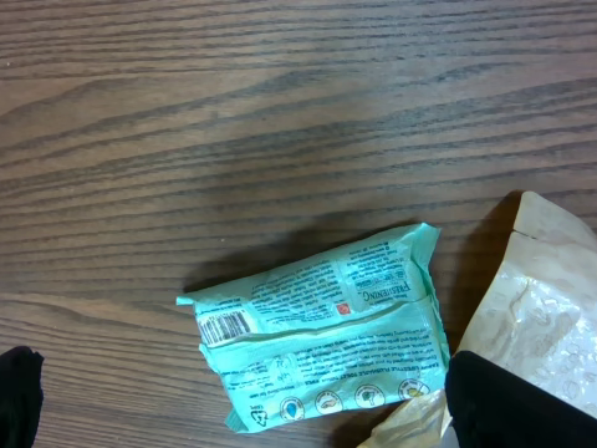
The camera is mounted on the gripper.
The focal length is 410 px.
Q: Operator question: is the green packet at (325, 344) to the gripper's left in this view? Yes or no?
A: No
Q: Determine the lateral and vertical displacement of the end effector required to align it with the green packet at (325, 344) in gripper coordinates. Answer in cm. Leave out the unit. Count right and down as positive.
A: [3.2, 5.6]
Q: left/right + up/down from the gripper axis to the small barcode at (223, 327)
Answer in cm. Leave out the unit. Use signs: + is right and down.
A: [-1.5, 5.7]
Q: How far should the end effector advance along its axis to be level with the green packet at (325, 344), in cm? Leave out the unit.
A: 7.2
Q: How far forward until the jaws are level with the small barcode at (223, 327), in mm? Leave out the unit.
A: 85
